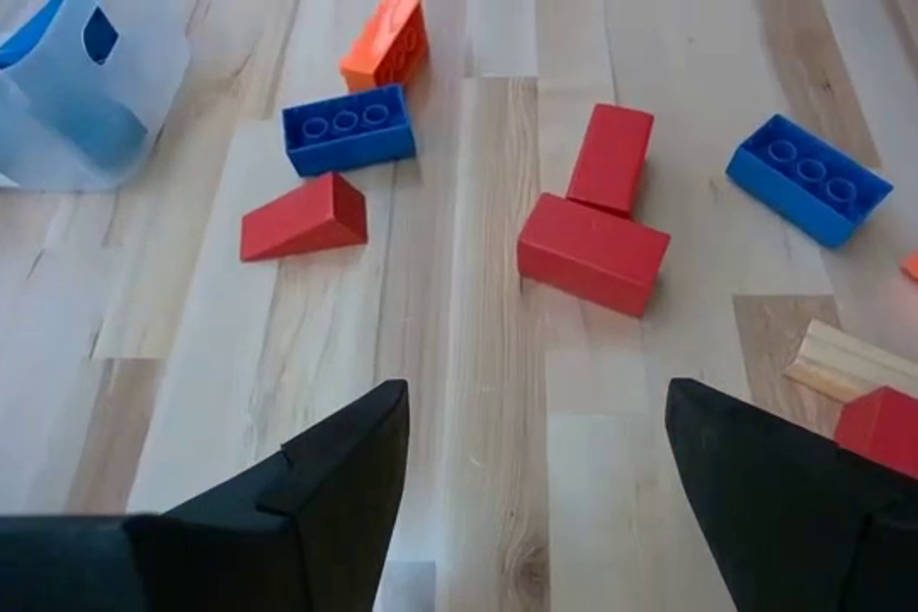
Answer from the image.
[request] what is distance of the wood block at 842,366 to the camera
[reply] 22.2 centimeters
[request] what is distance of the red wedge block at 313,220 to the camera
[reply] 26.1 centimeters
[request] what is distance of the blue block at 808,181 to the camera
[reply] 25.5 centimeters
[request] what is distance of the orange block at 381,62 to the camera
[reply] 29.3 centimeters
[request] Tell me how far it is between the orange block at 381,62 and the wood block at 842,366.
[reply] 26.4 centimeters
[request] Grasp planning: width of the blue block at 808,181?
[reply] 3.8 centimeters
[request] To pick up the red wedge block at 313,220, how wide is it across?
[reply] 3.1 centimeters
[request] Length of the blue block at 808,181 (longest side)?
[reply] 6.3 centimeters
